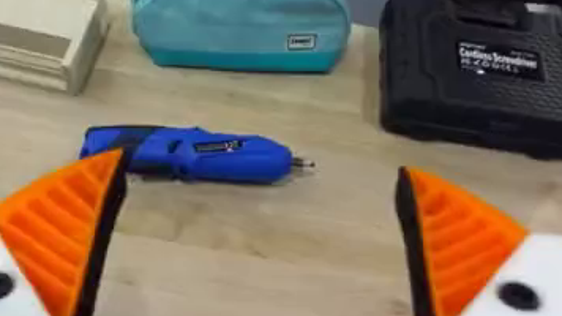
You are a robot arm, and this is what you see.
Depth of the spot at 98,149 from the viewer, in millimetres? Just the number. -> 537
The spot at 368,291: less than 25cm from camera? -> nope
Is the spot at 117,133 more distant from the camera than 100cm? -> nope
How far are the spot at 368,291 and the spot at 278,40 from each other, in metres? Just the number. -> 0.276
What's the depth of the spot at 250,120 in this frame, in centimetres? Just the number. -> 61.9
